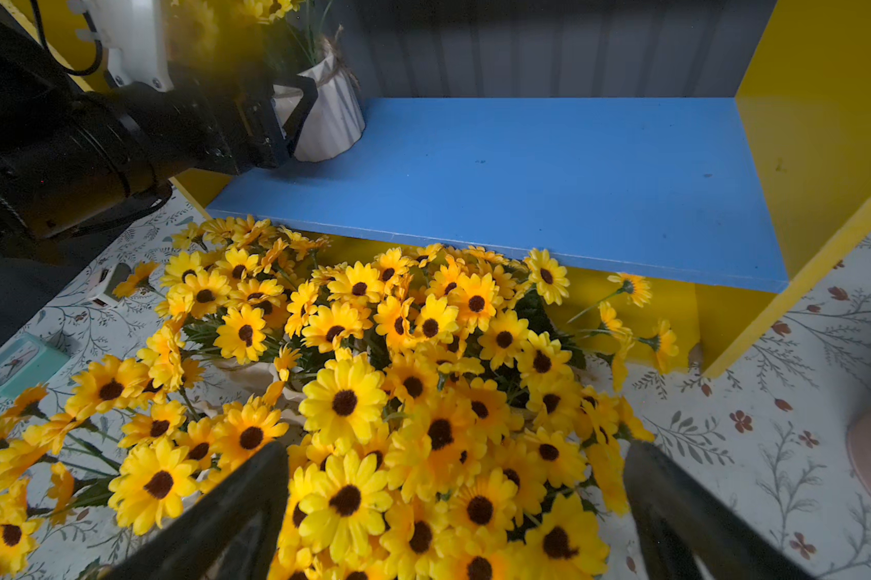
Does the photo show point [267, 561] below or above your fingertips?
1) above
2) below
2
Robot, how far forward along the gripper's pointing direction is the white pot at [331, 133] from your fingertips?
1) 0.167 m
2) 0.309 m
2
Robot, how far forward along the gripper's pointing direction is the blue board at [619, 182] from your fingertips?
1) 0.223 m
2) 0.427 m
1
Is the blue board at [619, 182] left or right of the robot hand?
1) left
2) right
2
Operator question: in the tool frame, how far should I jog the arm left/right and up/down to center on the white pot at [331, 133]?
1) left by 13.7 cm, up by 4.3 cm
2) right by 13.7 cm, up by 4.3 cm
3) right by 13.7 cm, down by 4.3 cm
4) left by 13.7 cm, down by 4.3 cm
1
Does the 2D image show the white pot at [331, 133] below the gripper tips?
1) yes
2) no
2
